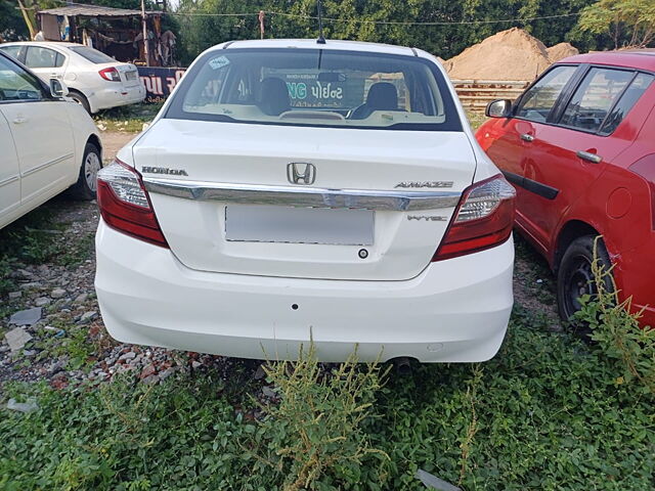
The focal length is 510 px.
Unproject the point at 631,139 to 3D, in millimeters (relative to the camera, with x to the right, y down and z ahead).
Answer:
(1620, -564, 2734)

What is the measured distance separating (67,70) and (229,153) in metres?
11.1

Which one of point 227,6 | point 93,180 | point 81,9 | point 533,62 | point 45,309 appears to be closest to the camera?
point 45,309

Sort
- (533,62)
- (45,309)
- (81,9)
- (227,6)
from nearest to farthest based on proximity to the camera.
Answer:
(45,309)
(81,9)
(533,62)
(227,6)

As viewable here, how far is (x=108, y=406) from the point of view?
2066mm

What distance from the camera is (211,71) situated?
2779mm

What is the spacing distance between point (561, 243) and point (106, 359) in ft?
9.28

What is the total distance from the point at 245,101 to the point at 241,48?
44 cm

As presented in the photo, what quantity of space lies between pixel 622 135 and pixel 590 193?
351 mm

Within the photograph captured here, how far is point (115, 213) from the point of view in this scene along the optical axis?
6.62ft

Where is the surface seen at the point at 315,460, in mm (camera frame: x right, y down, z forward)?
(-41, 751, 1792)

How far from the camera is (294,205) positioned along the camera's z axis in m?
1.87

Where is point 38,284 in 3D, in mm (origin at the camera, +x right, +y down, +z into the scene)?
(-2020, 275, 3592)

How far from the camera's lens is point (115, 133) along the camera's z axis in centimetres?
1032

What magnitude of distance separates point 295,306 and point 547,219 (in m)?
2.29

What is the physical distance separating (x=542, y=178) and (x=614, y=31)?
45.5 meters

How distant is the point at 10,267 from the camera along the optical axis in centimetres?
374

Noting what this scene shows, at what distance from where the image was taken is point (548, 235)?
138 inches

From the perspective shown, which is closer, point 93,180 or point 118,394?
point 118,394

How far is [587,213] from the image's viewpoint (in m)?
2.93

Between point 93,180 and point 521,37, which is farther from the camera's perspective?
point 521,37

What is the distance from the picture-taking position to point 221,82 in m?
2.83

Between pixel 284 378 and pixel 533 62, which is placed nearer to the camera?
pixel 284 378
